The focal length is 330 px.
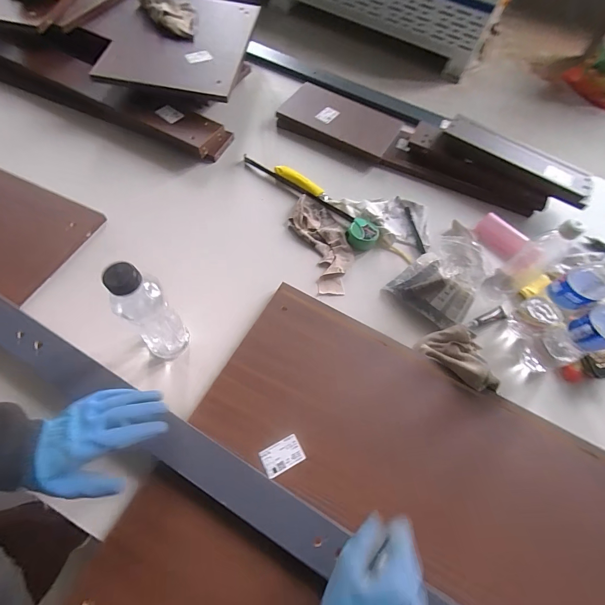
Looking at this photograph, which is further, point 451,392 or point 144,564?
point 451,392

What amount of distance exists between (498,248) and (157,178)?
32.63 inches

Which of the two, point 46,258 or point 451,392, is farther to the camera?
point 46,258

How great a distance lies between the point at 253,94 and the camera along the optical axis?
2.980 ft

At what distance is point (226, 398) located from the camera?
54.0cm

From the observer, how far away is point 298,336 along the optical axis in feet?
1.943

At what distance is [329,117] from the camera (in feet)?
2.902

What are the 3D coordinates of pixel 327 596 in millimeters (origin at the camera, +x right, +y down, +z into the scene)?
(24, 275, 305)

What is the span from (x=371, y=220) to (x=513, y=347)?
39.4 cm

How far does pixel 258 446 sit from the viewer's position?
1.690 feet

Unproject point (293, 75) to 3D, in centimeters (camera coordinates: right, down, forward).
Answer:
(-3.0, -73.4, 105.5)

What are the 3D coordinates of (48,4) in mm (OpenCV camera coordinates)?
(-670, -786, 859)

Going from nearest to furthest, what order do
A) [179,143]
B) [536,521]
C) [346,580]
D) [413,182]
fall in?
[346,580] < [536,521] < [179,143] < [413,182]

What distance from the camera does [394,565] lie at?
0.311 m

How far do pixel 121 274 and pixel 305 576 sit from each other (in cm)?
44.3

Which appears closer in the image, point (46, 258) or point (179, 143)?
point (46, 258)

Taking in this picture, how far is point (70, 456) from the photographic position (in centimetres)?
38.1

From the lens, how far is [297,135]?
889 mm

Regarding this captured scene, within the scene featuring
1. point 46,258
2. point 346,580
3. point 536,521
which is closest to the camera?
point 346,580

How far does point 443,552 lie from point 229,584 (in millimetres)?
296

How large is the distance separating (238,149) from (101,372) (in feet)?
2.124

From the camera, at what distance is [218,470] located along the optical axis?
18.68 inches

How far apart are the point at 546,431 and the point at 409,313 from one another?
297 millimetres
